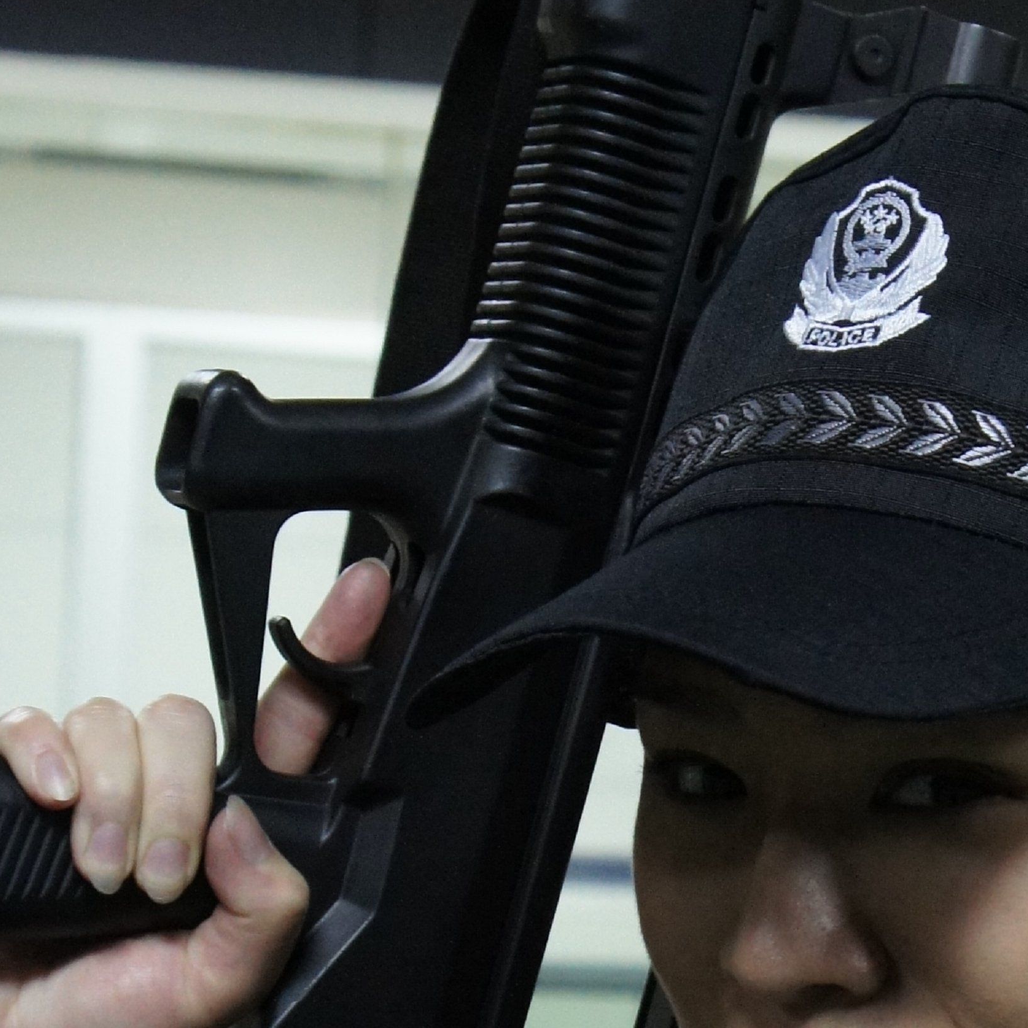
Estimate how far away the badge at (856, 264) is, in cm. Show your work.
Opposite edges: (867, 183), (867, 349)
Physical size ≈ 3.7 cm
Apparent size = 349 - 183 = 166 px
Focal length ≈ 4200 px
Distance = focal length · physical size / apparent size = 4200 · 3.7 / 166 = 93.6 cm
